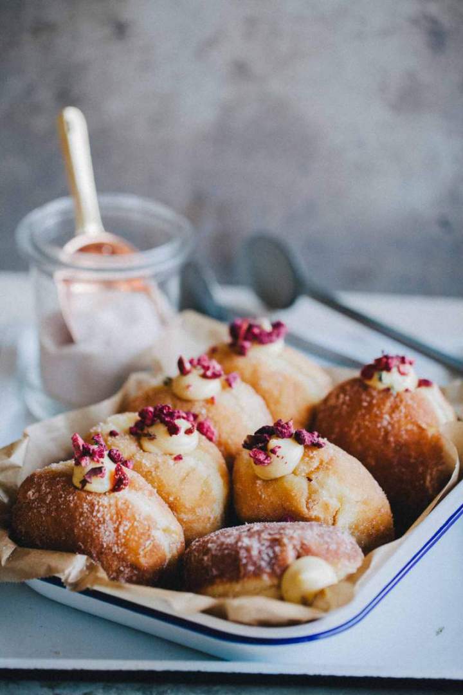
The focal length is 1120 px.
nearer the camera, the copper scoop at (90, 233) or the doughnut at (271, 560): The doughnut
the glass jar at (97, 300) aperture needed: 8.9 cm
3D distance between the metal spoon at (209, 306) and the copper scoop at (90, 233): 8.9 cm
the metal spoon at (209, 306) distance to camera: 67.1 cm
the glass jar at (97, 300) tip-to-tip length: 12.8 cm
